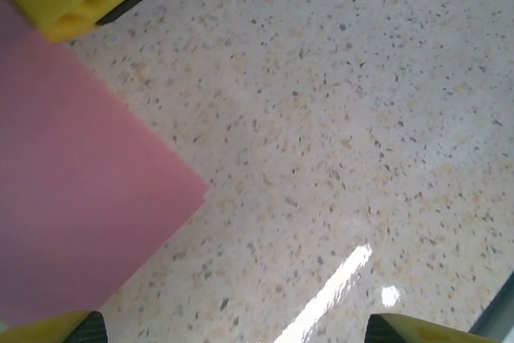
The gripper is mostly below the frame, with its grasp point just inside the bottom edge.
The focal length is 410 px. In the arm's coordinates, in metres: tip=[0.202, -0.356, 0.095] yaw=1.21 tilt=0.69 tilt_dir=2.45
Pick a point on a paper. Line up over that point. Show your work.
Paper: at (20, 194)
Going straight down, the gripper lands at: (184, 296)
Offset right in the picture ≈ -0.069 m
Offset up in the picture ≈ 0.041 m
Picture right, in the arm's axes = (cos(yaw), sin(yaw)) = (cos(1.21), sin(1.21)) = (0.353, 0.936)
Picture up, in the arm's axes = (-sin(yaw), cos(yaw)) = (-0.936, 0.353)
Move = offset right * picture right + offset up * picture up = -0.069 * (0.353, 0.936) + 0.041 * (-0.936, 0.353) = (-0.063, -0.050) m
Goal = tip + move = (0.202, -0.356) + (-0.063, -0.050) = (0.139, -0.406) m
Length of the move = sqrt((-0.063)^2 + (-0.050)^2) = 0.080 m
Lined up before the move (within 0.02 m)? 0.080 >= 0.02, so no
